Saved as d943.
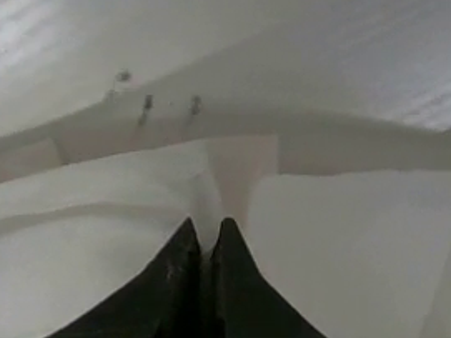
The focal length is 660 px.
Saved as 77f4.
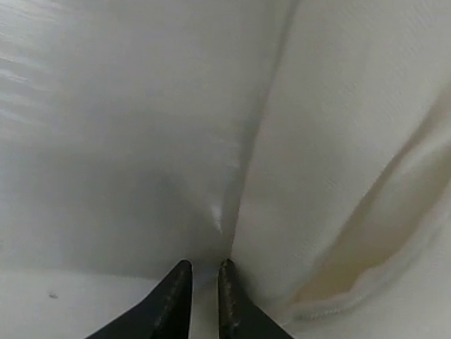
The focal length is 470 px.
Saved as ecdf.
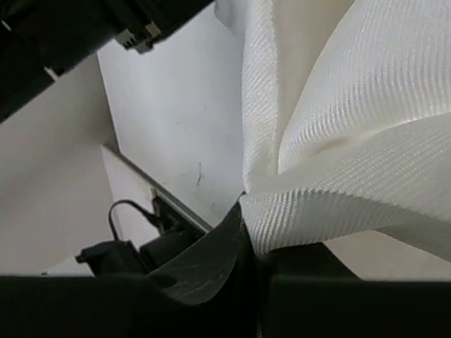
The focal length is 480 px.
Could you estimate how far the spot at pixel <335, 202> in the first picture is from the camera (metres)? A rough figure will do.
0.21
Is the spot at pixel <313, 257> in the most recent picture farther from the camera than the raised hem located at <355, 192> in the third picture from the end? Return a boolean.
False
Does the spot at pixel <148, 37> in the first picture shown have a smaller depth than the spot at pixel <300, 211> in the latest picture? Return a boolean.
False
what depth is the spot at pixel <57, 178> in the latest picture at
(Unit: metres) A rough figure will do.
0.85
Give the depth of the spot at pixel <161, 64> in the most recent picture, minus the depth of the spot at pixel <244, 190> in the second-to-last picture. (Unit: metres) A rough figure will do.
0.42
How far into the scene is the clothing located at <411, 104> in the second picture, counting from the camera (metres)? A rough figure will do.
0.14
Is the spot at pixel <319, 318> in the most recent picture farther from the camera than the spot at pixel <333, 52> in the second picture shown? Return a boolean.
False
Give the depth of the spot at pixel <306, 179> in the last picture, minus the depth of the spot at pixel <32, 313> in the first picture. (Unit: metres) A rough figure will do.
-0.11
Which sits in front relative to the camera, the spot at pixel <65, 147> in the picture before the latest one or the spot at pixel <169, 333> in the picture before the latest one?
spot at pixel <169, 333> in the picture before the latest one
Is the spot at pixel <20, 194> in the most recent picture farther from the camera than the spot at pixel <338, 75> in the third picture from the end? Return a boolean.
True
